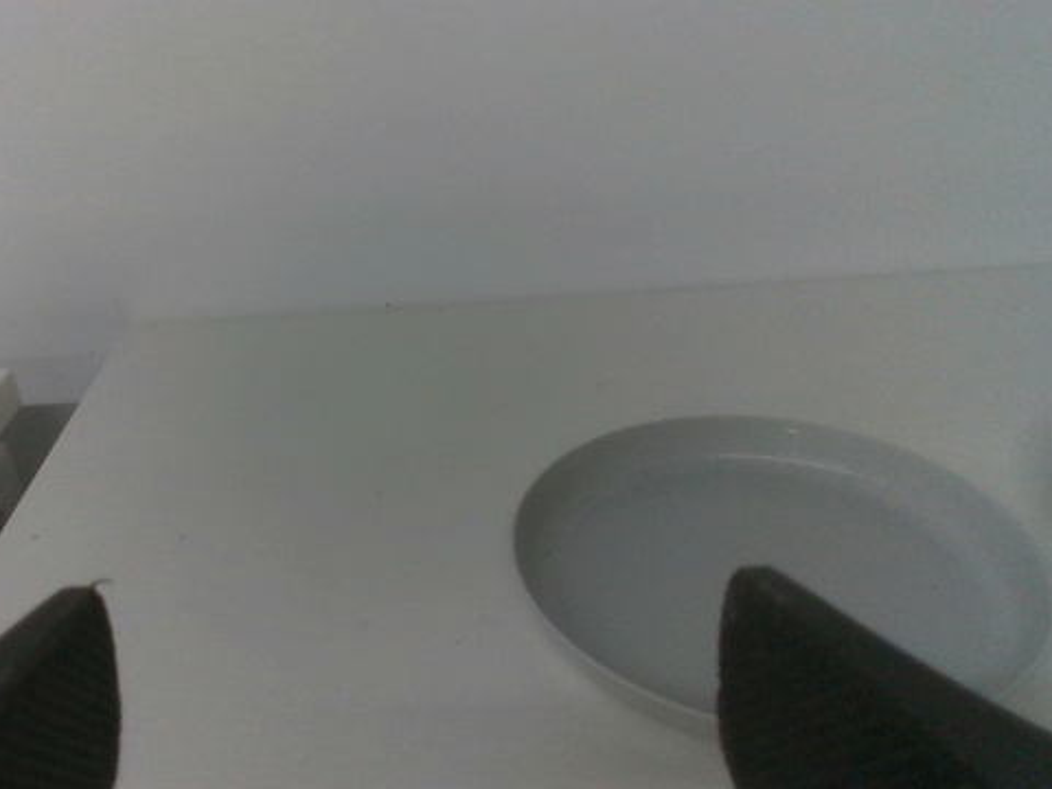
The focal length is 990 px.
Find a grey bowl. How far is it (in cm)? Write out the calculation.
Position in the image: (781, 549)
Endpoints: (525, 582), (1025, 536)
Apparent size = sqrt((1025 - 525)^2 + (582 - 536)^2) = 502 px
True size: about 18.1 cm
Depth = focal length * true size / apparent size = 990 * 18.1 / 502 = 35.7 cm
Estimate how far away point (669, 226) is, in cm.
61.2
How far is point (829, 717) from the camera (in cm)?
9.2
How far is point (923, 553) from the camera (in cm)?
37.6
